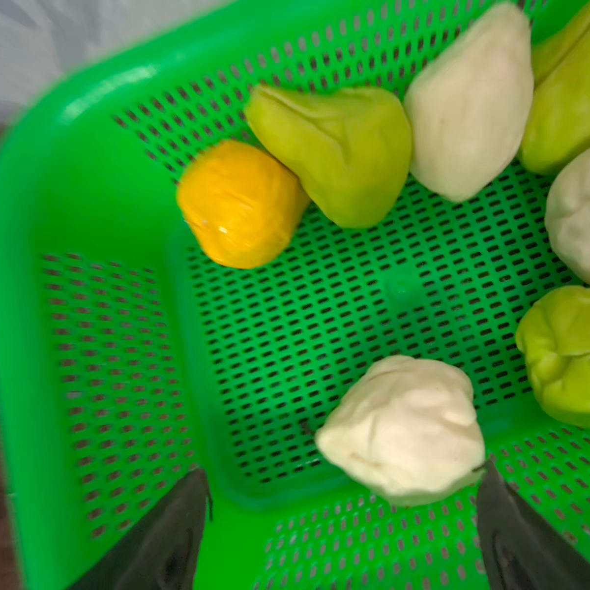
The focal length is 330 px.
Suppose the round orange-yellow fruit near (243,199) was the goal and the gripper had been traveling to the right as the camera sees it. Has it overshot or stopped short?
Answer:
overshot
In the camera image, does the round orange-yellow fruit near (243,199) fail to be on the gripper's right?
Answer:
yes
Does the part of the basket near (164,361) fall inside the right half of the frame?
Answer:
no
